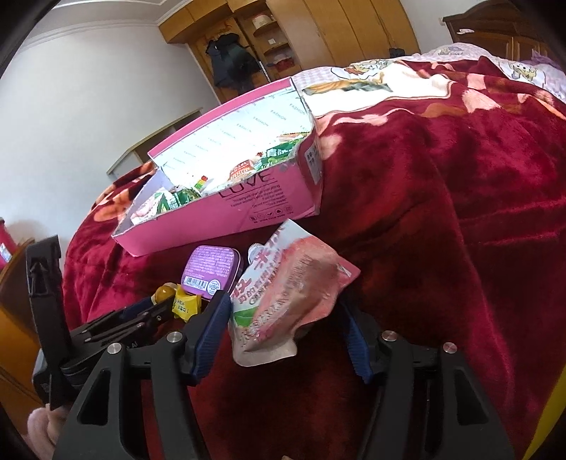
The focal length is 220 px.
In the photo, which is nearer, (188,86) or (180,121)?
(180,121)

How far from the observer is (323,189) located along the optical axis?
0.585 feet

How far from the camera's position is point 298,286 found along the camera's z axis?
84mm

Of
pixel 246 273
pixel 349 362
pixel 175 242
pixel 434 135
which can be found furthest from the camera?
pixel 175 242

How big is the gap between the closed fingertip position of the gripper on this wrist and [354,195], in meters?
0.09

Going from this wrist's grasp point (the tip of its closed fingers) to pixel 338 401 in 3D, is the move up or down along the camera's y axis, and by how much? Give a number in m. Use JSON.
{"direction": "down", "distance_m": 0.038}

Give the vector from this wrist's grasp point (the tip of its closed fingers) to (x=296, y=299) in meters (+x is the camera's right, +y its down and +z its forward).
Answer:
(0.004, -0.012, -0.046)

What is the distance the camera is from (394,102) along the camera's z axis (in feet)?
0.85

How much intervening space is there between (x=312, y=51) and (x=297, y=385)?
296.1 cm

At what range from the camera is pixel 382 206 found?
135 mm

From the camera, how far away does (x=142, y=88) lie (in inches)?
60.03

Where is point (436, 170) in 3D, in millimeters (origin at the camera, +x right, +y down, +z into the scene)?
(100, -44, 111)

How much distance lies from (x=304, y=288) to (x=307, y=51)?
115.22 inches

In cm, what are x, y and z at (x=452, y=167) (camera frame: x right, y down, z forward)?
(13.2, -5.5, 12.5)

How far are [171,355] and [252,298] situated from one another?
4.9cm

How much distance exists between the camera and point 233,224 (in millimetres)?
182

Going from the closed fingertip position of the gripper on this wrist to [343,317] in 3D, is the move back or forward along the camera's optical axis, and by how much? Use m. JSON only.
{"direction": "back", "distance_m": 0.039}

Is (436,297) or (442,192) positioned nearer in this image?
(436,297)

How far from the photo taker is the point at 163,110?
1.83 metres

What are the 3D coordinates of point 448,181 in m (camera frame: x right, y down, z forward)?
(0.123, -0.041, 0.123)

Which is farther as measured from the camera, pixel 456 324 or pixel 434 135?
pixel 434 135

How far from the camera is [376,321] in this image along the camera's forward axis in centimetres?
8.6

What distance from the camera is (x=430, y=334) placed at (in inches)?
2.66

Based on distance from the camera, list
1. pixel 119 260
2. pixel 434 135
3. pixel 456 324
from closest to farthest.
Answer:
pixel 456 324
pixel 434 135
pixel 119 260

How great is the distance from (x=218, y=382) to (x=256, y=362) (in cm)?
5.1

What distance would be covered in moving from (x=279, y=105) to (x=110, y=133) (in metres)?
1.90

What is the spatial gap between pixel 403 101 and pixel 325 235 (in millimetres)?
294
